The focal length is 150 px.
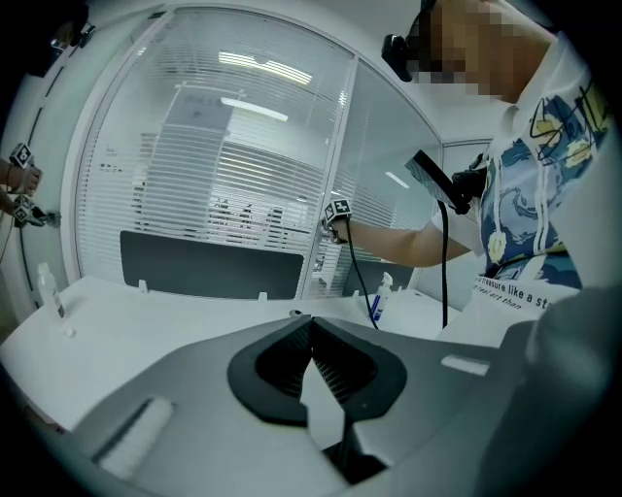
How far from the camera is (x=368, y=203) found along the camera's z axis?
79.0 centimetres

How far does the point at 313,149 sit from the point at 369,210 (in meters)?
0.453

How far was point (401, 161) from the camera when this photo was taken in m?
0.842

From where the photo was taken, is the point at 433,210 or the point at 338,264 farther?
the point at 433,210

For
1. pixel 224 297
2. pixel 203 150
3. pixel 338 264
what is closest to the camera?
pixel 203 150

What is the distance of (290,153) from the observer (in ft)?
1.890

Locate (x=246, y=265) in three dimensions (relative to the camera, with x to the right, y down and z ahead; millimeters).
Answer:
(-265, 82, 575)

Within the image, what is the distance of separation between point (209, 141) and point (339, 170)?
23.41 inches

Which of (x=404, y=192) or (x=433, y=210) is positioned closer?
(x=404, y=192)

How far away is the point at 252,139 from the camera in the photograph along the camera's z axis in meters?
0.501

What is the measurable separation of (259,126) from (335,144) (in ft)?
1.194

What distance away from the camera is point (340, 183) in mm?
696

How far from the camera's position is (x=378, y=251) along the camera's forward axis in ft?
1.337

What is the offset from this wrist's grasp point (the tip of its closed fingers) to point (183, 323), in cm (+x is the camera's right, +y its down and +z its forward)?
(-43.2, 20.8, 25.2)

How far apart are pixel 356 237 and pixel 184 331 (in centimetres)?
63.9

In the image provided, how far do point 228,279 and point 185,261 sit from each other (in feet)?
0.622

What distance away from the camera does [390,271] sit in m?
0.979

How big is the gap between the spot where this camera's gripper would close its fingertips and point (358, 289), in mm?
851

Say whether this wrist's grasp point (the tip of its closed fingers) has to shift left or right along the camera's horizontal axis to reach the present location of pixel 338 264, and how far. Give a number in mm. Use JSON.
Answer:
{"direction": "right", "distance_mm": 146}

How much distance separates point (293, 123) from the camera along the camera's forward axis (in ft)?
1.789

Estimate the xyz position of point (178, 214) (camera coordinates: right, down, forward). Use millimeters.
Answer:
(-507, -122, 444)

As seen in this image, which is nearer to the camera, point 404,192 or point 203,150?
point 203,150

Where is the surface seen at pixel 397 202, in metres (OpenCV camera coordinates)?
(0.586, -0.295, 0.889)

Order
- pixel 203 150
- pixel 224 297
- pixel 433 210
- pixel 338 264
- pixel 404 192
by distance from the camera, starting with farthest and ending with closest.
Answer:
pixel 433 210 → pixel 404 192 → pixel 338 264 → pixel 224 297 → pixel 203 150

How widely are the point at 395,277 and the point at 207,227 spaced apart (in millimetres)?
1221

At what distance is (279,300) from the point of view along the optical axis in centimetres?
67.4

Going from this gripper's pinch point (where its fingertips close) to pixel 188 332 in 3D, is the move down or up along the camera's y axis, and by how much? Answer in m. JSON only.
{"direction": "down", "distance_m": 0.221}
